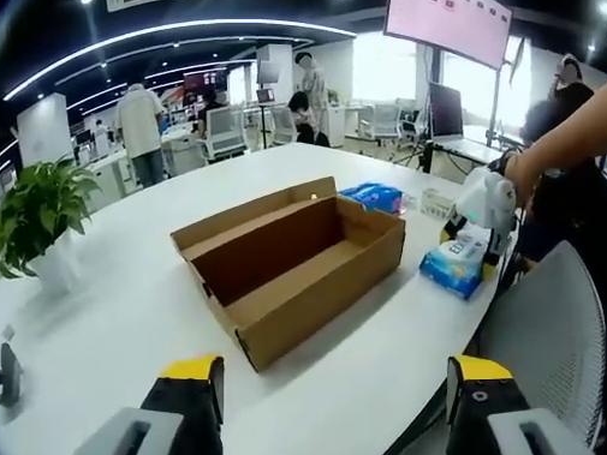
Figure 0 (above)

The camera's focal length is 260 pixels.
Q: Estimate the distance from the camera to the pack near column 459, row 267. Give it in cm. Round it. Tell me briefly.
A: Roughly 33 centimetres from the viewpoint.
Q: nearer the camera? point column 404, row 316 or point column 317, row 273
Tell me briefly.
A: Point column 404, row 316, I think.
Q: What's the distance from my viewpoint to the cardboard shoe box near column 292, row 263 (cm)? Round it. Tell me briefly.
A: 44 centimetres, roughly.
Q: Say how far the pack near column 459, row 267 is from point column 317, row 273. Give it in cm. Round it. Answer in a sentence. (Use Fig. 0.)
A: It's about 23 centimetres.
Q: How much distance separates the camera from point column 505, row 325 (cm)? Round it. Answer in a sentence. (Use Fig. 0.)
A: It's roughly 25 centimetres from the lens.
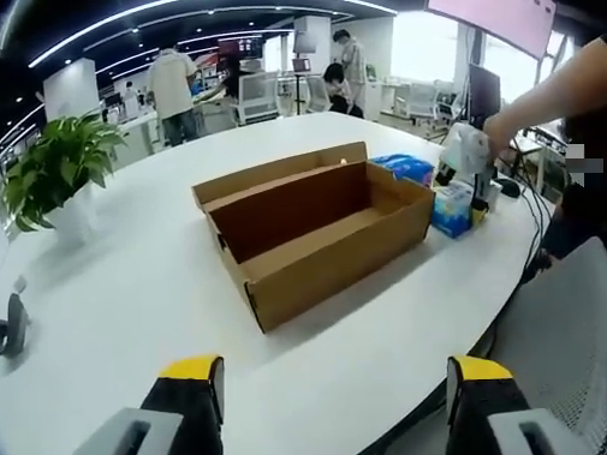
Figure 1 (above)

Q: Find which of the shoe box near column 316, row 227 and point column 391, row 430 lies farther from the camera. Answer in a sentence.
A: The shoe box near column 316, row 227 is further.
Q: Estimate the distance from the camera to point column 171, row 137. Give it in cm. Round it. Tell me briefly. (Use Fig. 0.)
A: Depth: 282 centimetres.
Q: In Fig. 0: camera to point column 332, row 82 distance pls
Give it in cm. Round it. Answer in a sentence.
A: I'd estimate 524 centimetres.
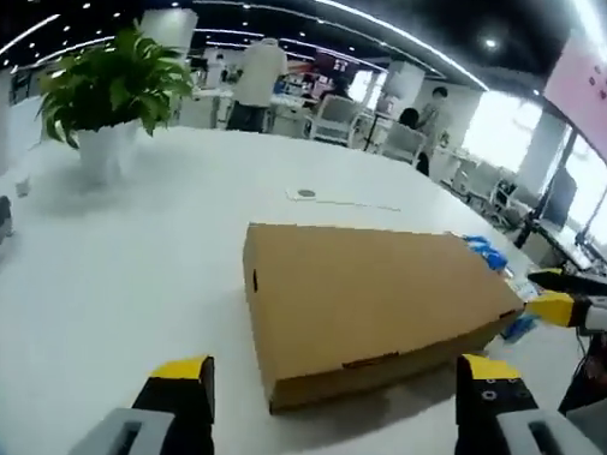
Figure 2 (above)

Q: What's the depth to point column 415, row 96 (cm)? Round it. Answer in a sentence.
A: Its depth is about 544 centimetres.
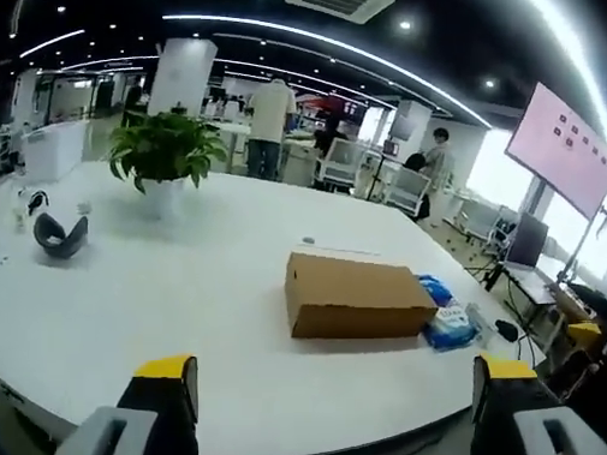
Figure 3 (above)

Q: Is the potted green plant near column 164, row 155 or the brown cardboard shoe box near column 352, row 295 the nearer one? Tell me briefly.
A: Closer: the brown cardboard shoe box
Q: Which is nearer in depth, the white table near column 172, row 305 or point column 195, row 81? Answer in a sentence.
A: I'd say the white table near column 172, row 305.
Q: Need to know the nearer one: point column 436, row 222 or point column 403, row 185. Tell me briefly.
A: Point column 403, row 185.
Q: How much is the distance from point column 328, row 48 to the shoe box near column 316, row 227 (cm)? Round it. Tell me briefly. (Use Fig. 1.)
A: 651 centimetres
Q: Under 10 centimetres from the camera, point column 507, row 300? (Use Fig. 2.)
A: nope
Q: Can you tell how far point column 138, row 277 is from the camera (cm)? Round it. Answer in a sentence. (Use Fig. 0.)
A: I'd say 44 centimetres.
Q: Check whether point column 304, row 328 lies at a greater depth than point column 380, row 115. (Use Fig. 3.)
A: nope
